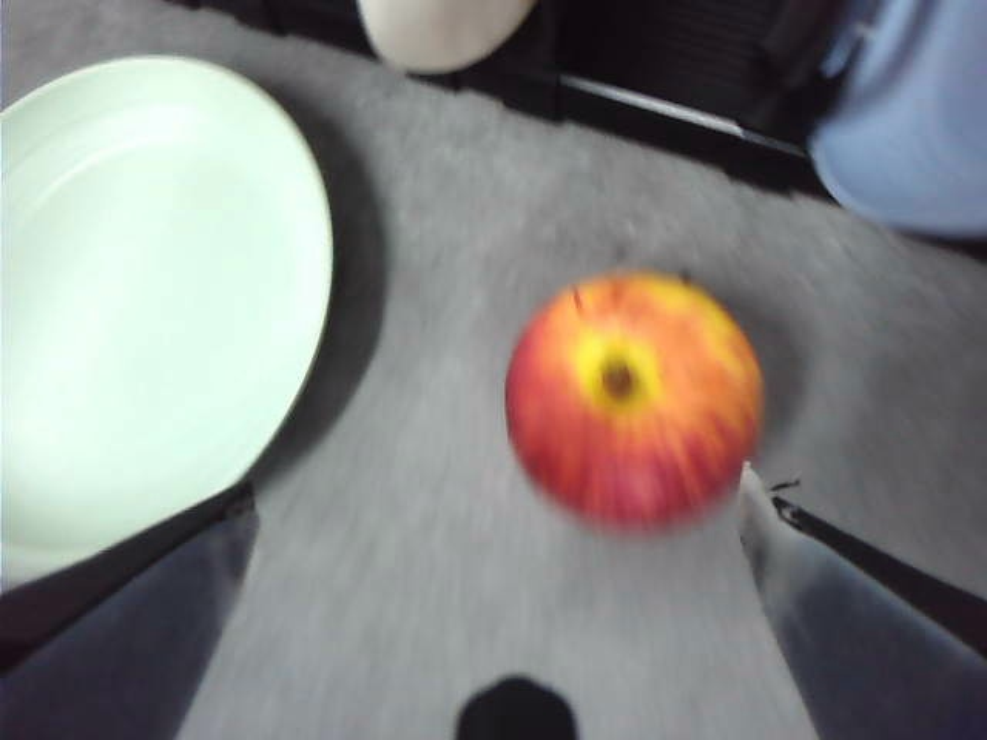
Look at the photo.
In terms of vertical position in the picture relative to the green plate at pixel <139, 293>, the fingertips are further down.
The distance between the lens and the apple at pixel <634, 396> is 182 mm.
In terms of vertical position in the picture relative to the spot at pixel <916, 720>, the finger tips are further up.
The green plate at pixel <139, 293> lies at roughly 287 mm from the camera.
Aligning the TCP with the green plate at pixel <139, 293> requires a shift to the left.
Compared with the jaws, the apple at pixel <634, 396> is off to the right.
